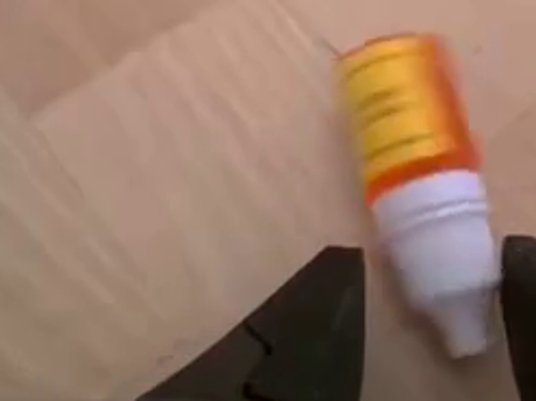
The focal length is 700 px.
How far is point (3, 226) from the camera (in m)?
0.107
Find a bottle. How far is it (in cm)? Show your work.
Location: (415, 148)
Edge pixels: (386, 37), (466, 355)
Apparent span = sqrt((466 - 386)**2 + (355 - 37)**2) = 328 px
Physical span ~ 5.0 cm
Depth = focal length * physical span / apparent span = 700 * 5.0 / 328 = 10.7 cm
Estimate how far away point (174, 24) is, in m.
0.124
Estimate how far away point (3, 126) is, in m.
0.114
